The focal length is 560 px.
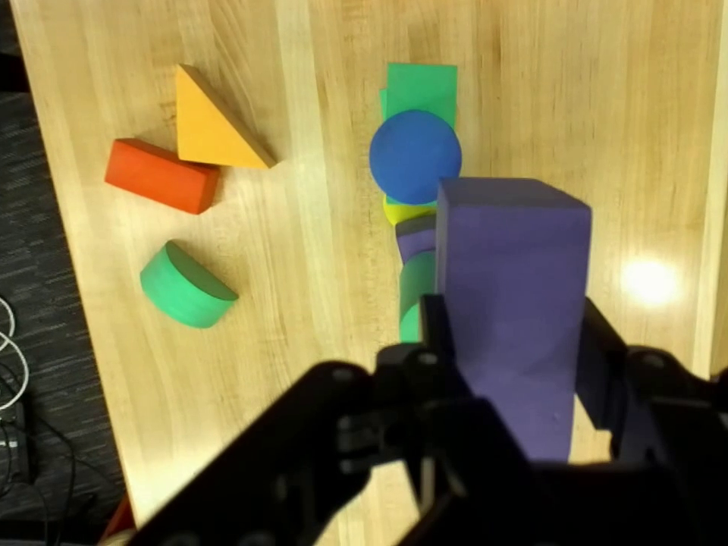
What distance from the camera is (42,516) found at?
1540 mm

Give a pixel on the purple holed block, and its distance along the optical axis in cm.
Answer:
(515,303), 15.0 cm

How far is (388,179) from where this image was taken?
0.757 ft

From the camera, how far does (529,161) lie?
1.616ft

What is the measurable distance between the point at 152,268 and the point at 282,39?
22.3 centimetres

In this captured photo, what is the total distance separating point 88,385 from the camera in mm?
1460

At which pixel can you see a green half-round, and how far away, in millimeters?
(185, 291), 485 millimeters

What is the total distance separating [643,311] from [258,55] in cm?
43.0

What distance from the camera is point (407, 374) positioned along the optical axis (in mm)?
120

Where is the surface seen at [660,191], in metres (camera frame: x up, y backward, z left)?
(0.076, -0.500, -0.277)

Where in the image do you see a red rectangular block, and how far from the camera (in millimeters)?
(160,176), 460 millimeters

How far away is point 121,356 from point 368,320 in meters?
0.236

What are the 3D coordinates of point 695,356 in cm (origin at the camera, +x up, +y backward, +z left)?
(-8.8, -55.4, -34.5)

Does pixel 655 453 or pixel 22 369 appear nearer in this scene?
pixel 655 453

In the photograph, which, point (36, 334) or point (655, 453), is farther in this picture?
point (36, 334)

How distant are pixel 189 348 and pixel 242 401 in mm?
73

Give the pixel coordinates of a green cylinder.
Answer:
(417, 284)

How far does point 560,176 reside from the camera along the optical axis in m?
0.496

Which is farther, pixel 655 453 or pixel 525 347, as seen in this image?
pixel 525 347

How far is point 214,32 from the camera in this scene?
18.41 inches

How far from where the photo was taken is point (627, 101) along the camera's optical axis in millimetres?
480

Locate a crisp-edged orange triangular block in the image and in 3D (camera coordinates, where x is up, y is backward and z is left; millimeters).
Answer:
[211,130], at (113, -452, 119)
